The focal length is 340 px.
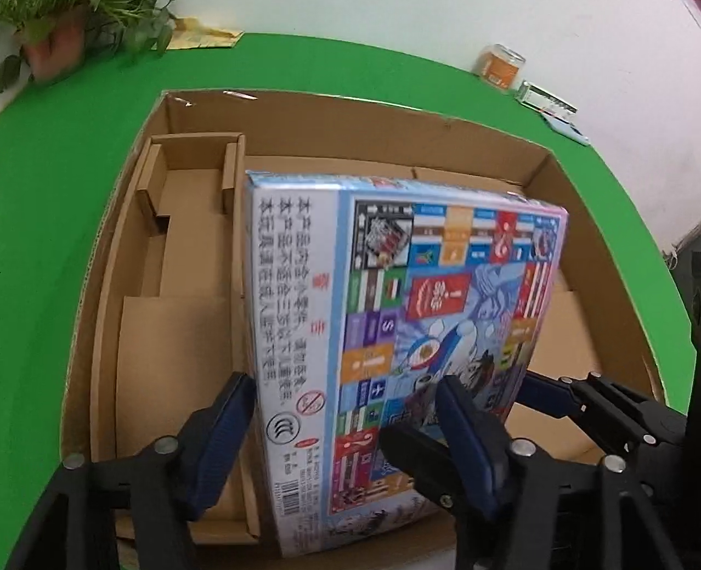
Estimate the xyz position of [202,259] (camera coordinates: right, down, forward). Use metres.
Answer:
(-0.098, -0.017, 0.210)

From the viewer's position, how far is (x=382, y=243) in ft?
0.352

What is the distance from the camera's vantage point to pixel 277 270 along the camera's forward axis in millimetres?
97

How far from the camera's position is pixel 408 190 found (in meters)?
0.105

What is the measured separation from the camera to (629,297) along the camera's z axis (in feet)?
0.835

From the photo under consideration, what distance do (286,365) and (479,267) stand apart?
8.1 centimetres

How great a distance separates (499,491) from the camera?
0.223 ft

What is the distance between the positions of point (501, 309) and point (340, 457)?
0.311ft

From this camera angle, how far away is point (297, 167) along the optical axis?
333 millimetres

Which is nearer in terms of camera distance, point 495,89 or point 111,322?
point 111,322

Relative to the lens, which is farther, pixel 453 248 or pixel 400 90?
pixel 400 90

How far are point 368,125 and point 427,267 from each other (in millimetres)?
254

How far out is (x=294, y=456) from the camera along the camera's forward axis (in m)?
0.123

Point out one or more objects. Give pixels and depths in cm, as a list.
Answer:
- open brown cardboard carton (606,263): 28.3 cm

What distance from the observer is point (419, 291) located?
0.392 feet

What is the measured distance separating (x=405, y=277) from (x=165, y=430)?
0.145 m

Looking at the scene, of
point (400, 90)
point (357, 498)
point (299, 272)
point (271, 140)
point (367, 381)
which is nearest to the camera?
point (299, 272)

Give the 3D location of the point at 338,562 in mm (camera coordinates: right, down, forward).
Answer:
(-5, 140, 129)
